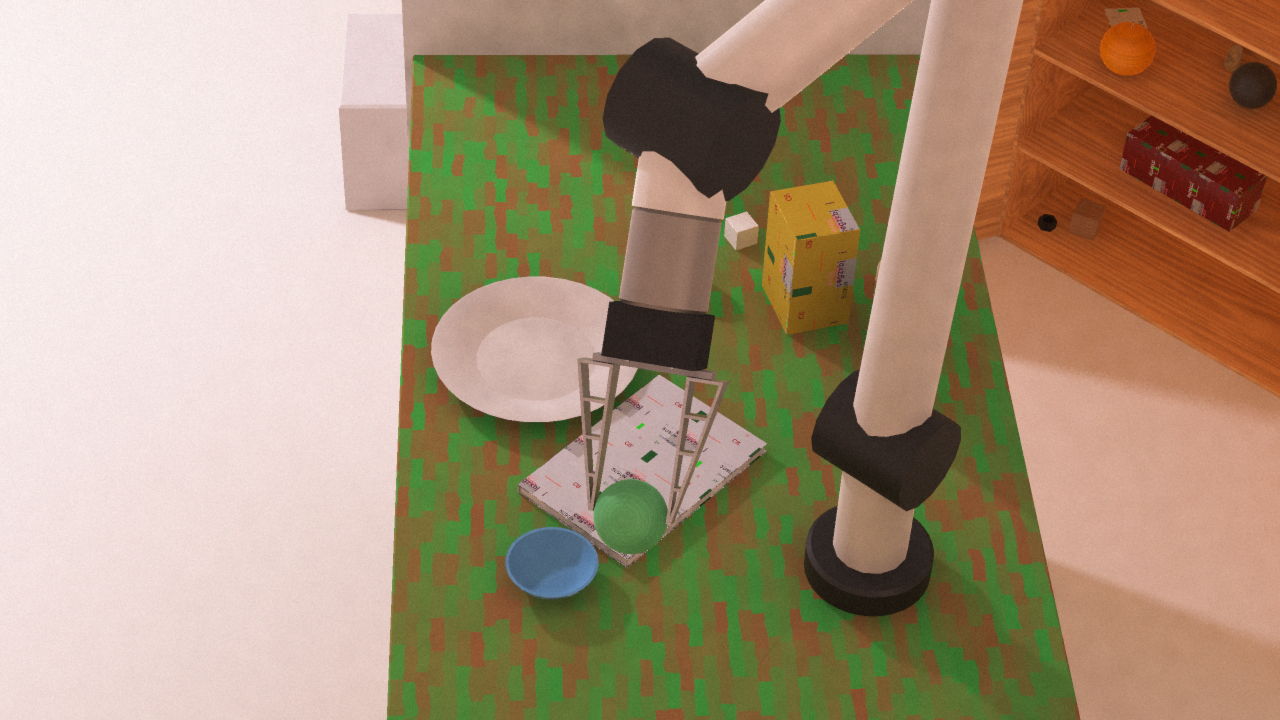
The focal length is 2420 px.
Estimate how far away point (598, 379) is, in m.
2.42
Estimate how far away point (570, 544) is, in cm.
226.0
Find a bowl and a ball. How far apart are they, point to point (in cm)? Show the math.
Bowl: at (551, 562), depth ≈ 225.4 cm
Ball: at (630, 516), depth ≈ 179.8 cm
Difference across the image ≈ 10.4 cm
Depth difference = 225.4 - 179.8 = 45.6 cm
Distance = √(difference across the image² + depth difference²) = √(10.4² + 45.6²) = 46.8 cm
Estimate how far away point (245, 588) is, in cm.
324.6
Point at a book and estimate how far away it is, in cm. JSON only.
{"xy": [644, 459], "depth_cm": 234.2}
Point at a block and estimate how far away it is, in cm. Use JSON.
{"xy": [741, 230], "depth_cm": 256.5}
